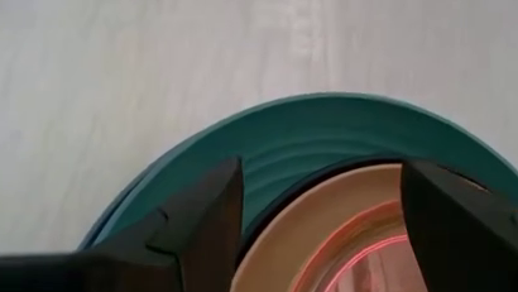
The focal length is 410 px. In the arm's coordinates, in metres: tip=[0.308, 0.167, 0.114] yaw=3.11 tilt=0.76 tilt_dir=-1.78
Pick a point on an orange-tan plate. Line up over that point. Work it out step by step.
Orange-tan plate: pixel (305, 240)
Spot straight below the gripper: (279, 224)
Error right in the picture ≈ 0.012 m
Error up in the picture ≈ -0.007 m
Picture right, in the arm's axes = (cos(yaw), sin(yaw)) = (cos(3.11), sin(3.11)) = (-1.000, 0.032)
Picture up, in the arm's axes = (-sin(yaw), cos(yaw)) = (-0.032, -1.000)
Move = error right × picture right + error up × picture up = 0.012 × (-1.000, 0.032) + (-0.007) × (-0.032, -1.000) = (-0.012, 0.007) m
Goal = tip + move = (0.308, 0.167) + (-0.012, 0.007) = (0.296, 0.174) m
Distance to move = √((-0.012)² + 0.007²) = 0.014 m
Lined up to begin with (within 0.02 m)? 0.014 < 0.02, so yes
